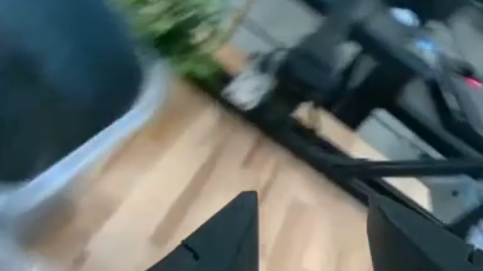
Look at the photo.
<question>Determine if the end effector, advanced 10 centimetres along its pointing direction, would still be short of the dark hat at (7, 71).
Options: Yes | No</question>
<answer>Yes</answer>
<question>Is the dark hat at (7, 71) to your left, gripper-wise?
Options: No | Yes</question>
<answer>Yes</answer>
